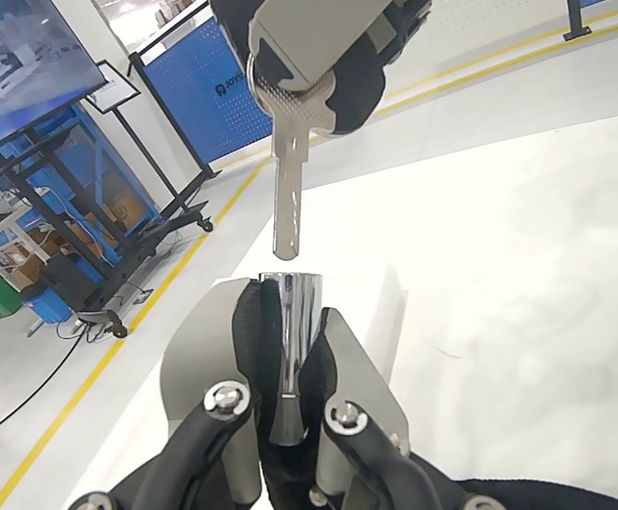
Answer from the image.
depth at the lock located at (291,339) ... 118 mm
pixel (5,310) camera depth ... 3456 mm
range to pixel (611,283) ... 279 mm
the lock located at (291,339) → pixel (229,259) length ... 2030 mm
depth diff pixel (4,459) - pixel (497,442) ... 1322 mm
pixel (510,352) distance from viewpoint ... 266 mm
depth at pixel (229,259) ... 2103 mm
